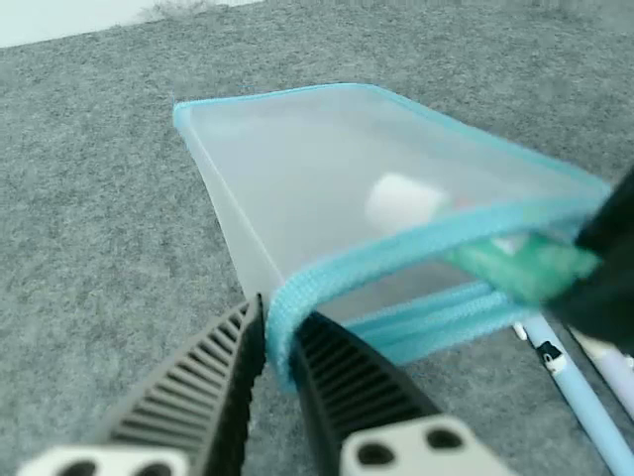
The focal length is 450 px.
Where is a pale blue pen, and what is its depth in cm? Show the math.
Pixel: (580, 392)
Endpoints: (568, 403), (591, 387)
Span in pixels = sqrt((591 - 568)^2 + (403 - 387)^2) = 28 px
Real span ≈ 1.2 cm
Distance = focal length * real span / span in pixels = 450 * 1.2 / 28 = 19.3 cm
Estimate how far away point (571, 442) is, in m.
0.185
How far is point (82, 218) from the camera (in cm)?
24.9
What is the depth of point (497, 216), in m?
0.117
